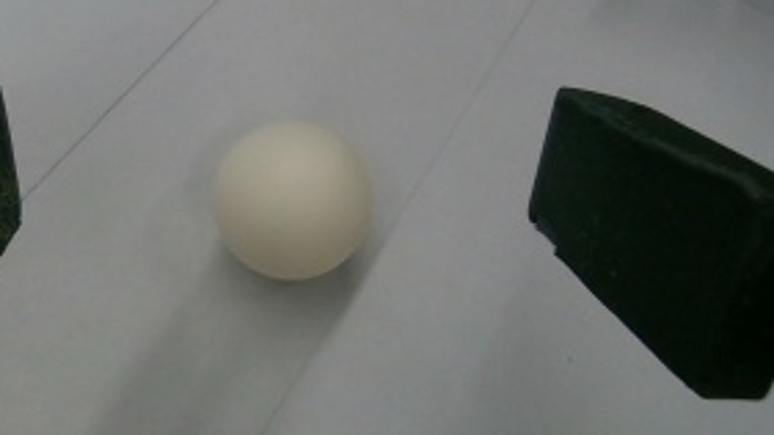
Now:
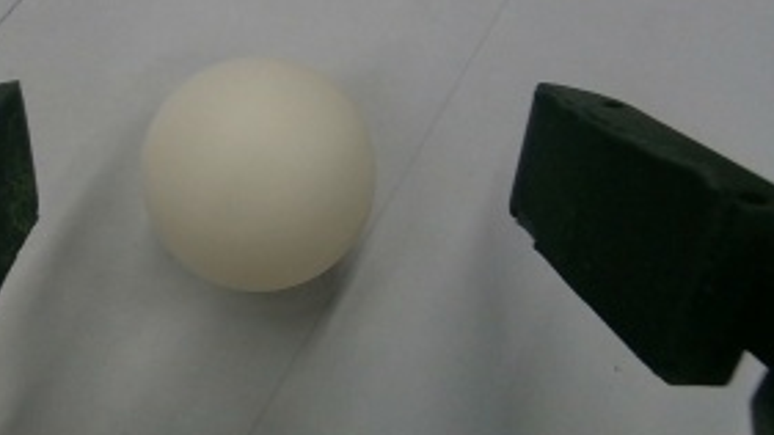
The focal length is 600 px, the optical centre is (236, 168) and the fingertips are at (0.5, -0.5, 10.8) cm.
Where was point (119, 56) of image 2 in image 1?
[193, 129]
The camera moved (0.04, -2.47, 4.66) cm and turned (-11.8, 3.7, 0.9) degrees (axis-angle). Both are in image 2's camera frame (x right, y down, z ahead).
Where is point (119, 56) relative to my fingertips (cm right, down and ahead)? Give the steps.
Match in image 1: (193, 129)
Lens distortion: small
Corrected for the turn = (193, 129) rotated by (11.8, -3.7, -0.9) degrees = (150, 2)
Disparity in y = 2 - 56 = -54 px
Pixels from centre = 2 - 168 = -166 px
Depth = (focal length * move down - pixels from centre * move ahead) / disparity = (600 * (-2.47) - (-166) * 4.66) / (-54) = (-1482 - (-773.56)) / (-54) = -708.44 / (-54) = 13.1 cm
Right of the camera = (x - centre x) * depth / focal length = (119 - 236) * 13.1 / 600 = -2.6 cm
Down from the camera = (y - centre y) * depth / focal length = (56 - 168) * 13.1 / 600 = -2.4 cm
Offset = (right, down, depth) - fingertips = (-2.6, -2.4, 13.1) - (0.5, -0.5, 10.8) = (-3.1, -1.9, 2.3) cm
Between the fingers? no
